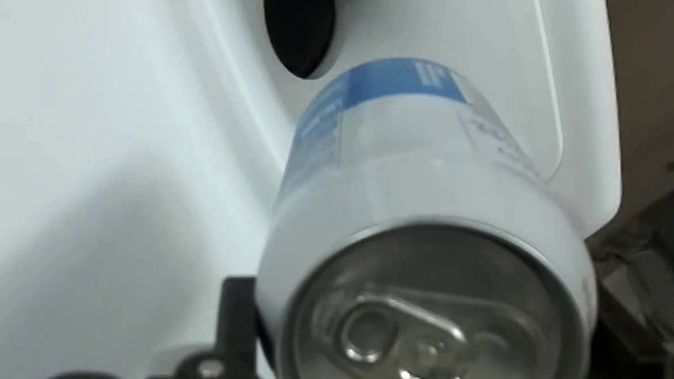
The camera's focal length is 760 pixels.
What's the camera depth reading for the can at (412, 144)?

6.1 inches

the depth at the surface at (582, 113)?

12.9 inches

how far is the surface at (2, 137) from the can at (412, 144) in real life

5.7 inches

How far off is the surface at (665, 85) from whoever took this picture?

75.7 inches

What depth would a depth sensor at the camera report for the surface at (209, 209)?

12.7 inches

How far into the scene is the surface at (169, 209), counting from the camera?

11.9 inches

